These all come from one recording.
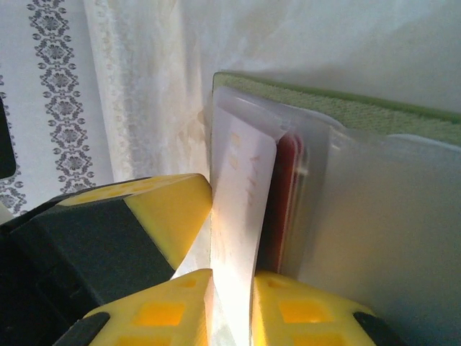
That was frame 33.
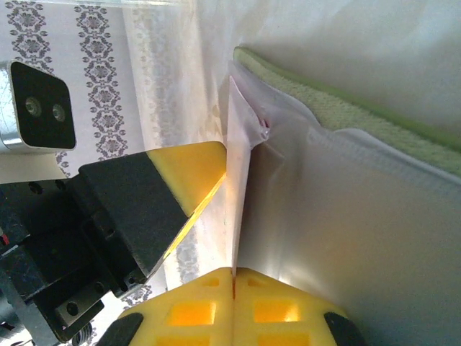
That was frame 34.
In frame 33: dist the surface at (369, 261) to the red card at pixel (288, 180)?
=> 32 mm
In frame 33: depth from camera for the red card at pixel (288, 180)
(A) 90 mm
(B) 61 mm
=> A
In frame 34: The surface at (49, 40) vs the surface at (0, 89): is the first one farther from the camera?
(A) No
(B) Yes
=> B
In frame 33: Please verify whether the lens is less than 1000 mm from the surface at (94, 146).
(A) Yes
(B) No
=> A
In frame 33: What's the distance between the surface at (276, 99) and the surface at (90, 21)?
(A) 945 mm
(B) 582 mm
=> B
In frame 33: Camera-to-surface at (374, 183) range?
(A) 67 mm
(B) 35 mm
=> A
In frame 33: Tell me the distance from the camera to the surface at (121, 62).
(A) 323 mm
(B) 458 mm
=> A
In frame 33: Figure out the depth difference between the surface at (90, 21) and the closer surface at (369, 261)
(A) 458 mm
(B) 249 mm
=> A
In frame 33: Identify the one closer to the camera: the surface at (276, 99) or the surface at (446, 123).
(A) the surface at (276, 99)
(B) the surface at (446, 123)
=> B
